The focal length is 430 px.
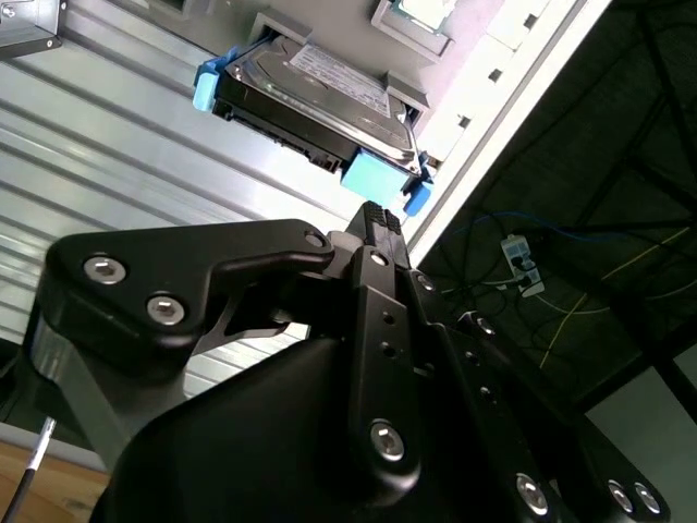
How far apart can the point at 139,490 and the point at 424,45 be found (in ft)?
1.028

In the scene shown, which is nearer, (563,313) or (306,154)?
(306,154)

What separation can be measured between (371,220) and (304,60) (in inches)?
5.50

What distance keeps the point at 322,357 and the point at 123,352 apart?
3.6cm

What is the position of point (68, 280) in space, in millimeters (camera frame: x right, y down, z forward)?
(-44, 3, 67)

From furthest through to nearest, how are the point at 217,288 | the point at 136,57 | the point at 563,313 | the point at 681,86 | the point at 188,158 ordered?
the point at 563,313 > the point at 681,86 > the point at 188,158 > the point at 136,57 > the point at 217,288

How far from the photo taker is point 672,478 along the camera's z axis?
53.24 inches

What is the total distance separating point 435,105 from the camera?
1.082 feet

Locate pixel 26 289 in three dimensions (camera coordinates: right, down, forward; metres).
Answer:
(-0.349, 0.033, 0.464)

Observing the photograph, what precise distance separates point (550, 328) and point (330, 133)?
152.6 centimetres

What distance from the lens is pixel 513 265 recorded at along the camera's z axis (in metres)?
1.375

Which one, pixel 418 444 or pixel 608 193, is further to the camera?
pixel 608 193

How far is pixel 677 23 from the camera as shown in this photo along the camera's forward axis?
1005 mm

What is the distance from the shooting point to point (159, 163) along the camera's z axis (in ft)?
1.229

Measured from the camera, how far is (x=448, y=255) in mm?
1392

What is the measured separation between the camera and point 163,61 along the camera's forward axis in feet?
1.075

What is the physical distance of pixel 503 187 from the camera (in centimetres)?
125.2

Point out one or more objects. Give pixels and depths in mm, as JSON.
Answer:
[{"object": "disk", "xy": [310, 93], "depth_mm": 206}]
